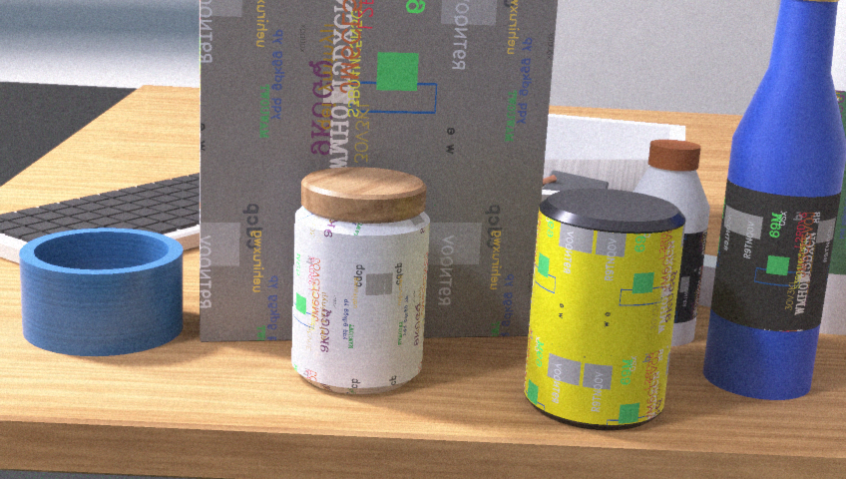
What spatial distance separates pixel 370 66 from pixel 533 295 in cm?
15.9

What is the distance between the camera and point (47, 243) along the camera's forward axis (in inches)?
27.85

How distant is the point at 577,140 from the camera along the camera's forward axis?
1046 millimetres

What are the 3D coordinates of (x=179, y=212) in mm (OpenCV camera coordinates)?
(-183, -21, 899)

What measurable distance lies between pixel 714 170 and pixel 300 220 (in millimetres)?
705

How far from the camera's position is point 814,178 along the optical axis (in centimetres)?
62.2

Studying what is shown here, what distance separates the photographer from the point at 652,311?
591mm

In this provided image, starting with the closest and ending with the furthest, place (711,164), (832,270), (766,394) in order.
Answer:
(766,394)
(832,270)
(711,164)

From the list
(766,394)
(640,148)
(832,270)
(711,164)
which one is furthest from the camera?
(711,164)

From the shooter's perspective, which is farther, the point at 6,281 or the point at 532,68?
the point at 6,281

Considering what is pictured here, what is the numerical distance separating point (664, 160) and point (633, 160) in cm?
21.0

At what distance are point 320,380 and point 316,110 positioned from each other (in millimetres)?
151

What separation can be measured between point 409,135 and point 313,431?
0.606 ft

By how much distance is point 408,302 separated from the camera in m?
0.626

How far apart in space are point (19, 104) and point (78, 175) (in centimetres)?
392.9

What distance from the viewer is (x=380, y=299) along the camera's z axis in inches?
24.22

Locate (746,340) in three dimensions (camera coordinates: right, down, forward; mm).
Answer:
(176, 55, 652)

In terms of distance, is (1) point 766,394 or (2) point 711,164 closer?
(1) point 766,394

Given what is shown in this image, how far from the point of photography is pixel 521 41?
678mm

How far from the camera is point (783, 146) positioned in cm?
62.0

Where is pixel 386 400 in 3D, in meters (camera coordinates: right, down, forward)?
(-0.019, 0.085, 0.628)

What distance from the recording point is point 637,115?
151.9cm

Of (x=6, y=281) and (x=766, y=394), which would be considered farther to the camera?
(x=6, y=281)
